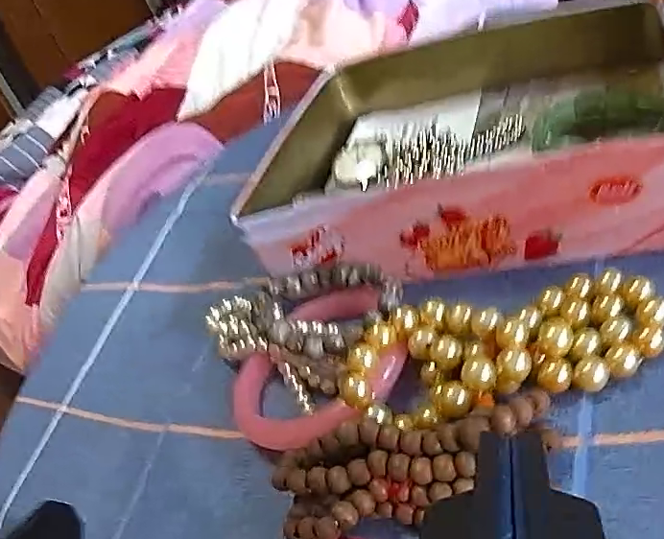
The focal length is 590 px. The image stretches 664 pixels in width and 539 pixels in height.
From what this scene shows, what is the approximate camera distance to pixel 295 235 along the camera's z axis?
247 mm

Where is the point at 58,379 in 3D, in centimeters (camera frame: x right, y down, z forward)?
(-17.1, 6.2, 32.8)

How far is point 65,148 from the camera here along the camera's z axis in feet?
3.58

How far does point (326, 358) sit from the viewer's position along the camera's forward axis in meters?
0.21

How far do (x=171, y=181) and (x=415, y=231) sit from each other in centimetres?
49.8

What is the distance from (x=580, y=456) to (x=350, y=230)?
125mm

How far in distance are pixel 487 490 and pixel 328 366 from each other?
0.13 meters

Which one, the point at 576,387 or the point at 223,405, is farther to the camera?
the point at 223,405

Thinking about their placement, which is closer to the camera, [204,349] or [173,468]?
[173,468]

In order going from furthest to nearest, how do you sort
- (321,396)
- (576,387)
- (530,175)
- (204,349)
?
(204,349), (321,396), (530,175), (576,387)

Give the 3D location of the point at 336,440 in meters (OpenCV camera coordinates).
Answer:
(0.000, 0.052, 0.178)

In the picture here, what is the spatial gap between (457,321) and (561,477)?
6.2 centimetres

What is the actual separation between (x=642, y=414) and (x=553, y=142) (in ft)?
0.42

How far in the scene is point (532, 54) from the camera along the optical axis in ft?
0.99

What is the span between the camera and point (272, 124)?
429 mm

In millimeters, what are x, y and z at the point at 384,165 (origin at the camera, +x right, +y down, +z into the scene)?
(26, -54, 307)

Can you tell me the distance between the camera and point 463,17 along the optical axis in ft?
3.66

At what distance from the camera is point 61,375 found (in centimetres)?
32.9

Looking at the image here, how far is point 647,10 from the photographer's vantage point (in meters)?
0.25

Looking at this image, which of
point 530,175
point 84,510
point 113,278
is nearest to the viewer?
point 530,175

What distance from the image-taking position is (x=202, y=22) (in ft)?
3.63

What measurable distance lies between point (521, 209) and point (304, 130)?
0.518 feet

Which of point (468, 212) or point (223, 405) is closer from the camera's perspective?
point (468, 212)
